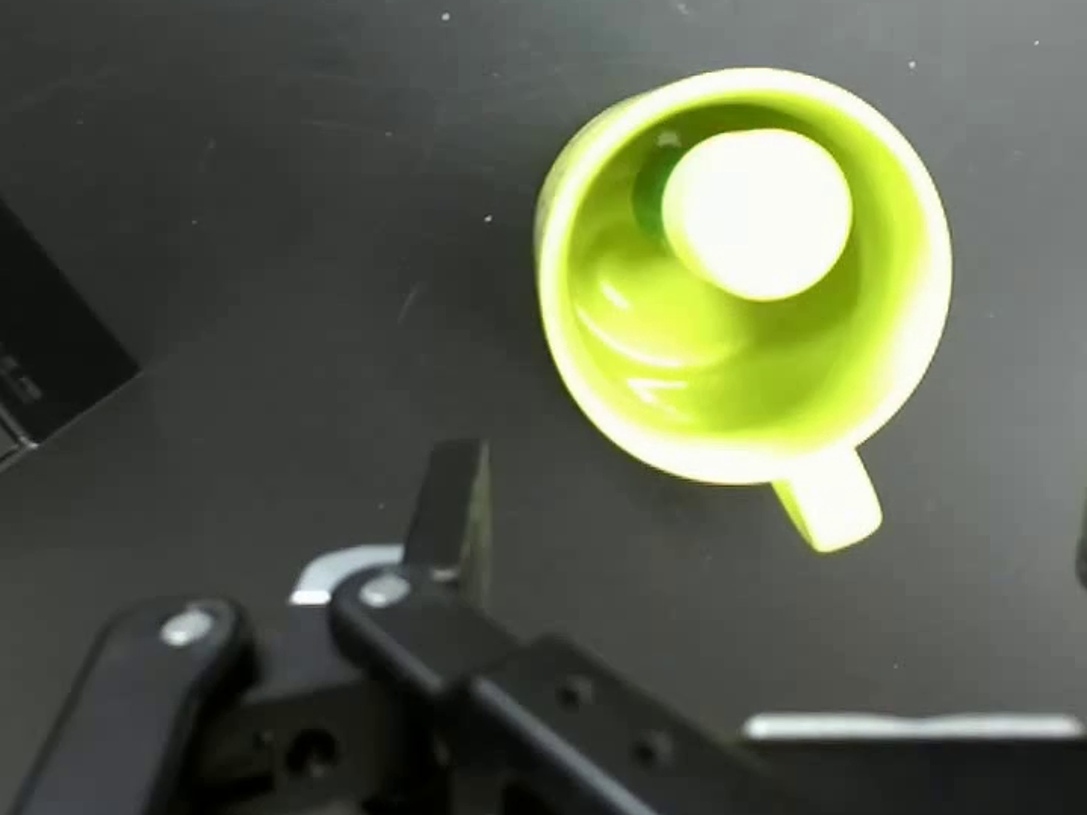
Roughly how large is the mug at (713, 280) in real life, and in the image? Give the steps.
Physical span ~ 8.8 cm
Edges: (535, 222), (934, 352)
Apparent span = sqrt((934 - 535)**2 + (352 - 222)**2) = 420 px
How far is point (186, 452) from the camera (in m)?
0.327
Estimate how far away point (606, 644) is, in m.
0.350
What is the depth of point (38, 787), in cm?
8.7
